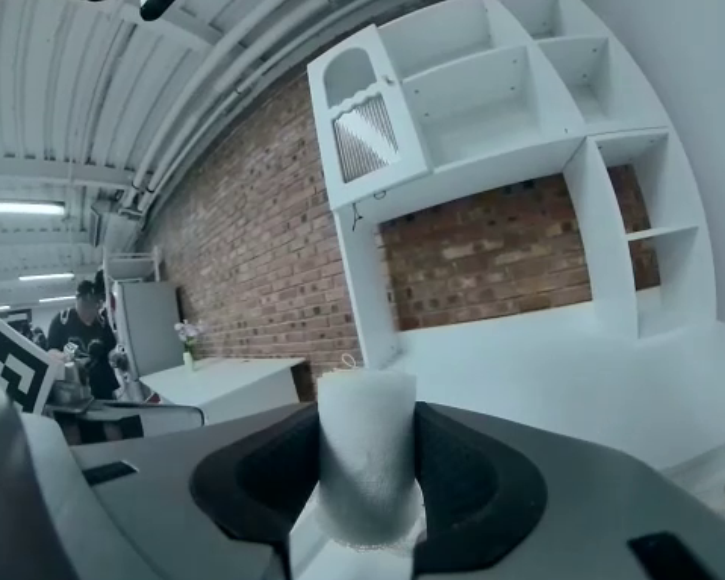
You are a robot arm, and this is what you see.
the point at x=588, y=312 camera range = 515 millimeters
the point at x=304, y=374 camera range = 1186 millimeters
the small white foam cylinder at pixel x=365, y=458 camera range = 85 millimeters
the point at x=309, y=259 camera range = 1105 millimeters
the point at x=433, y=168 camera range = 517 millimeters
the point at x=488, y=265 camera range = 736 millimeters
